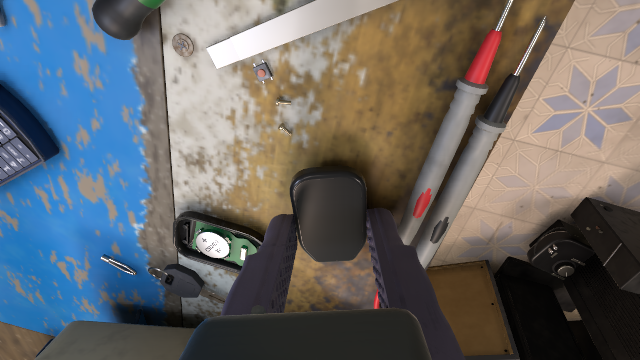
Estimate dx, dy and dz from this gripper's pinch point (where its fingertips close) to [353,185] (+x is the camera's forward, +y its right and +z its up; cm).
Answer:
(-2.0, 0.9, 2.0)

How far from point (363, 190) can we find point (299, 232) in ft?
0.126

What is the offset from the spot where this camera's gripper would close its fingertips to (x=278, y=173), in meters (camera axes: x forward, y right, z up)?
(0.000, -0.026, 0.026)

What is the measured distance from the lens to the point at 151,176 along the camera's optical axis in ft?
0.598

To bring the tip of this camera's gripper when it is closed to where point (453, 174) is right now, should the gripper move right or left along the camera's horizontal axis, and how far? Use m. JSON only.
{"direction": "right", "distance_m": 0.050}

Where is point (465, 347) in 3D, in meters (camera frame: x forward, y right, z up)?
(0.947, 0.399, -0.459)

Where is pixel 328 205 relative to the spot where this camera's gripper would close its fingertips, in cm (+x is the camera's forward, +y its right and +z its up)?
(-1.3, -0.2, 1.1)

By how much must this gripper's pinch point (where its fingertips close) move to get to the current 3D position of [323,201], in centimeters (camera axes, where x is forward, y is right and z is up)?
(-1.4, -0.4, 1.3)

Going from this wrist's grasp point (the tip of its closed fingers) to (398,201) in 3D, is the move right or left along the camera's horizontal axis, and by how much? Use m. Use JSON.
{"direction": "right", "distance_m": 0.032}

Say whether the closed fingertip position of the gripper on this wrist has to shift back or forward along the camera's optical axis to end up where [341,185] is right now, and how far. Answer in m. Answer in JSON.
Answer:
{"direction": "back", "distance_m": 0.019}

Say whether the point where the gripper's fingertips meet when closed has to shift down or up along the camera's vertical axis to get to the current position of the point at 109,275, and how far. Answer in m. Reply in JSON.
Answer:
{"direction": "down", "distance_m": 0.043}

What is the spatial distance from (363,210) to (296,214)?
0.031m

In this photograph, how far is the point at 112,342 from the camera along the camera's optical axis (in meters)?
0.212

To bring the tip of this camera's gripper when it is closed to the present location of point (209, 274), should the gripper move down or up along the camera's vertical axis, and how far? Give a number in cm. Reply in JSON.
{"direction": "down", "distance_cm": 3.7}

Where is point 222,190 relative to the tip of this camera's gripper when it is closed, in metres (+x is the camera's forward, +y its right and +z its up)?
(0.012, -0.056, 0.017)

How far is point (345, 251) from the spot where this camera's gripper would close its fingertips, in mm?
16

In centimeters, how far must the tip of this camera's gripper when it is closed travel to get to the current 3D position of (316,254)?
1.8

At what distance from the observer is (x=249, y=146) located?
16.2 centimetres

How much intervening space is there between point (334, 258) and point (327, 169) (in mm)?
53

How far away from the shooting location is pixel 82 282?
24.9 centimetres
